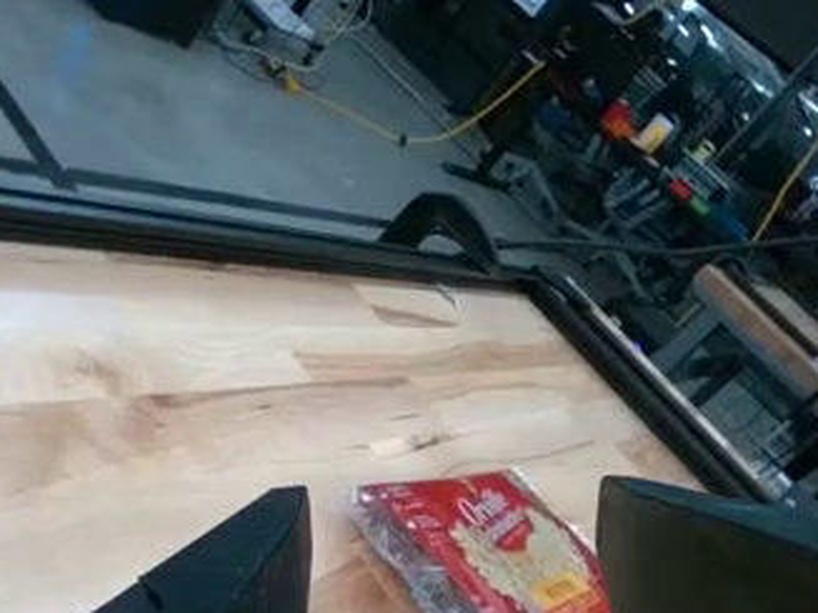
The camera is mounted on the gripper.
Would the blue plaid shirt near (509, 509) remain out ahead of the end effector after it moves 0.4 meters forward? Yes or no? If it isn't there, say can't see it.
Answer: can't see it
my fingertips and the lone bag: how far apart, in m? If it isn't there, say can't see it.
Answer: 0.282
